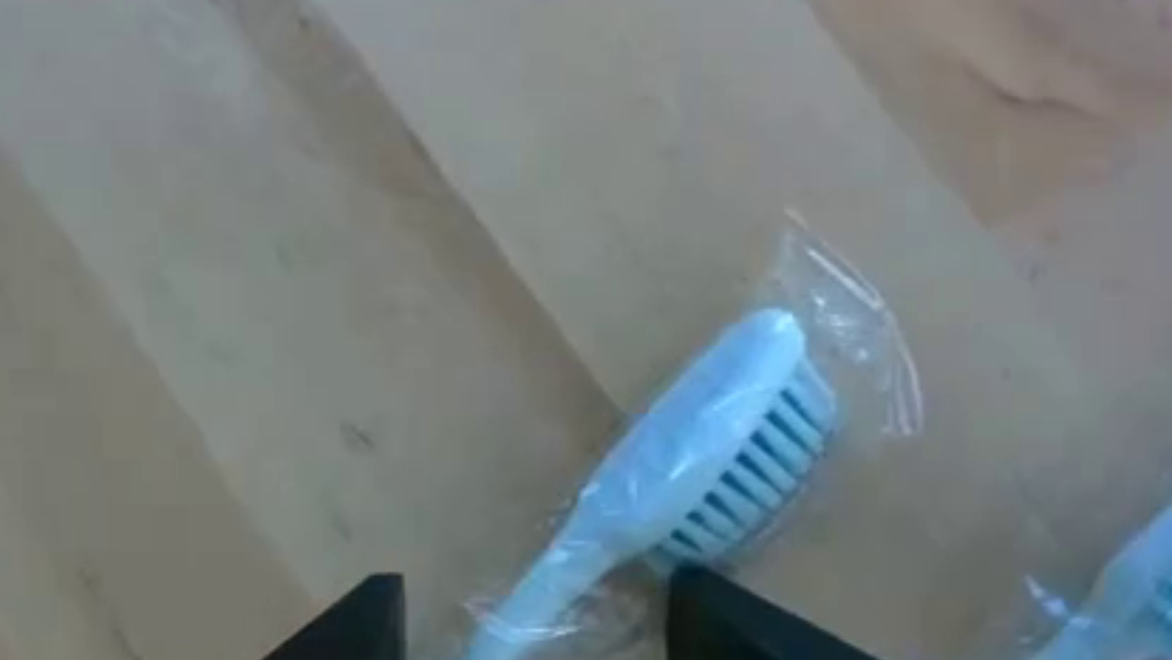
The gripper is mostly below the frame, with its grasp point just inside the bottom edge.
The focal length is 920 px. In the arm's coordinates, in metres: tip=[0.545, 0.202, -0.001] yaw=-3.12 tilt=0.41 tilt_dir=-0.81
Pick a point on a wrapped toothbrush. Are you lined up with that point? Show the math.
Wrapped toothbrush: at (661, 505)
Spot straight below the gripper: (559, 615)
Error right in the image: about 0.012 m
Error up in the image: about 0.015 m
Image right, in the arm's axes = (cos(yaw), sin(yaw)) = (cos(-3.12), sin(-3.12)) = (-1.000, -0.022)
Image up, in the arm's axes = (-sin(yaw), cos(yaw)) = (0.022, -1.000)
Move = error right * image right + error up * image up = 0.012 * (-1.000, -0.022) + 0.015 * (0.022, -1.000) = (-0.012, -0.015) m
Target = tip + move = (0.545, 0.202) + (-0.012, -0.015) = (0.533, 0.187) m
Distance to move = sqrt((-0.012)^2 + (-0.015)^2) = 0.019 m
Lined up (within 0.02 m)? 0.019 < 0.02, so yes
